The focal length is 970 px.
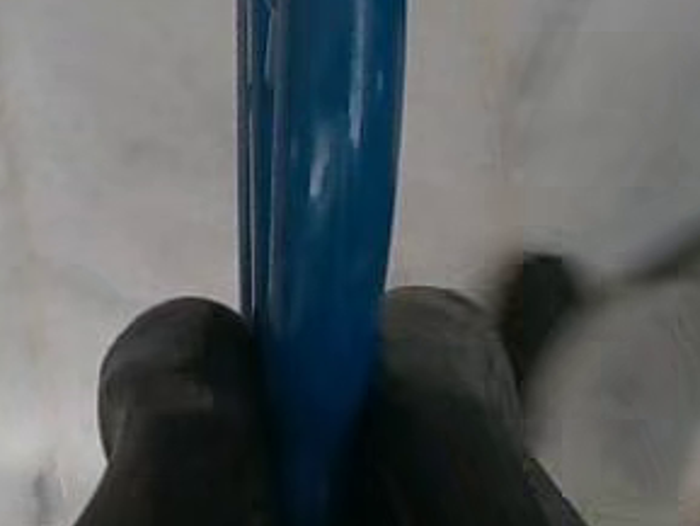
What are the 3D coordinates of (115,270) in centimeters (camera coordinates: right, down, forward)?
(-15.4, 0.6, 61.7)

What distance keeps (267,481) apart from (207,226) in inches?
21.95

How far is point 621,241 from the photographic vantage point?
0.61 m

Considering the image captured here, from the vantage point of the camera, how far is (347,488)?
72mm

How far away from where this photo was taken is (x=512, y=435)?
0.241ft

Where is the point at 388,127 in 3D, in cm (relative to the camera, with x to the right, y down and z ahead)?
(0.2, -0.9, 7.0)

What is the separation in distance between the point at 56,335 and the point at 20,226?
76 millimetres

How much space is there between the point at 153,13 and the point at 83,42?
0.05 metres

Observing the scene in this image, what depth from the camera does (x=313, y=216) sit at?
2.73 inches

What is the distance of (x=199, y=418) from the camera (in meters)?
0.07

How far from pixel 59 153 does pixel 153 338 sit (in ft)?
1.86

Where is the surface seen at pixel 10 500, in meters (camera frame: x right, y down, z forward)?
(-0.231, 0.163, 0.627)

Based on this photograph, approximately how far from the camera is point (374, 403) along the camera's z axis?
7.4 centimetres

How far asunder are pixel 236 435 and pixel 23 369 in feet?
1.95

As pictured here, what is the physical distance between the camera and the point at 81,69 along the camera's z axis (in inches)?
24.14

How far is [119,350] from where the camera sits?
0.08 metres

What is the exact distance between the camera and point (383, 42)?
0.07 m
